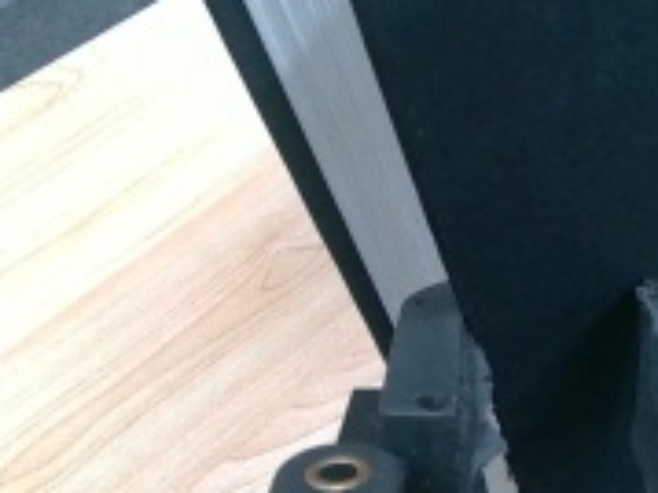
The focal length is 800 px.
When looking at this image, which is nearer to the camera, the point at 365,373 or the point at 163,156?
the point at 365,373

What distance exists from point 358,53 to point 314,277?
0.265 meters

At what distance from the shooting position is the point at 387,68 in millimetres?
75

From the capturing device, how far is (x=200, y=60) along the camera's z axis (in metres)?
0.429

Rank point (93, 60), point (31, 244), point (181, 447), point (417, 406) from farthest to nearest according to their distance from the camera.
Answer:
point (93, 60) → point (31, 244) → point (181, 447) → point (417, 406)

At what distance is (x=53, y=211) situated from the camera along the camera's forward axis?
38.7 centimetres

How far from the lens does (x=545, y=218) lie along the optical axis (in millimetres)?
87

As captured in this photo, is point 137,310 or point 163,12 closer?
point 137,310

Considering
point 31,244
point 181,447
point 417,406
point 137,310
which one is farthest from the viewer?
point 31,244

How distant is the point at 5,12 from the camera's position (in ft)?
4.756

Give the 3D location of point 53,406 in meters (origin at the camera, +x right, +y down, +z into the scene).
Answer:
(-0.105, 0.063, 0.330)

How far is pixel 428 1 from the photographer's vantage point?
7.4cm

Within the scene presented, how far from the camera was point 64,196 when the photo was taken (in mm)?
391

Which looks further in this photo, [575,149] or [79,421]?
[79,421]

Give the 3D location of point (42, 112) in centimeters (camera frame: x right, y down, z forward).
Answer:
(-13.6, -6.4, 42.5)

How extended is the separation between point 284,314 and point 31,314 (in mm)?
106

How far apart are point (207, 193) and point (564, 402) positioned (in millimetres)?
298

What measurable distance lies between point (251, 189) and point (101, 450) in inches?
5.10

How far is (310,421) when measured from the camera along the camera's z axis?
1.007 ft

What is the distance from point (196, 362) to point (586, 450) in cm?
24.5

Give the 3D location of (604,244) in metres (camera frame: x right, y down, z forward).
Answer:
(0.033, 0.000, 0.091)

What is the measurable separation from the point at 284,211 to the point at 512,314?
279 millimetres

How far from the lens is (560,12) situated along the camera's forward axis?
0.078 meters
